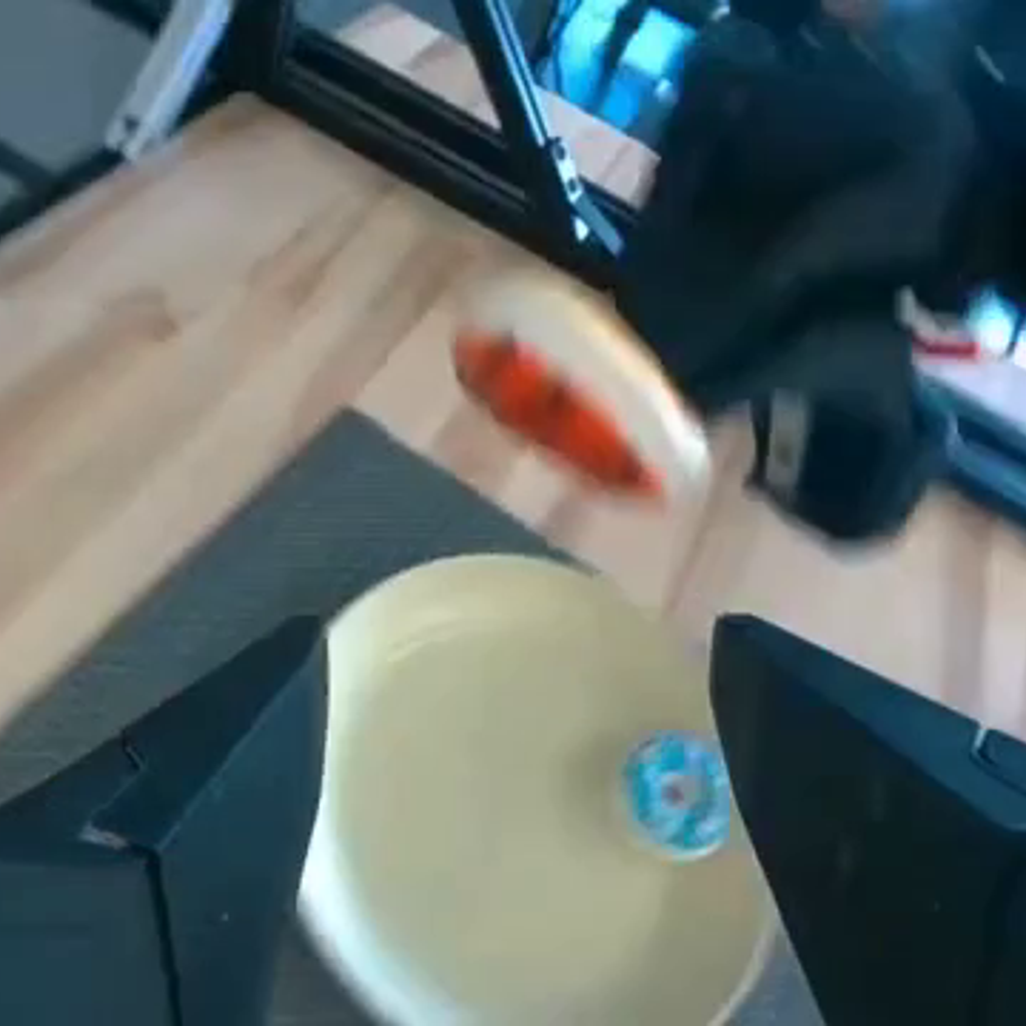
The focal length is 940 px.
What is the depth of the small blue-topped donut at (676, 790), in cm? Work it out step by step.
Actual size ≈ 5.2 cm
Edge pixels: (675, 731), (675, 859)
Size in the image = 859 − 731 = 128 px
Distance from the camera = focal length × actual size ÷ size in the image = 940 × 5.2 ÷ 128 = 38.2 cm
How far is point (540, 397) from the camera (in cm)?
14.5
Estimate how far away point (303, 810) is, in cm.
9.2
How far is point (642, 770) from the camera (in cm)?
37.5
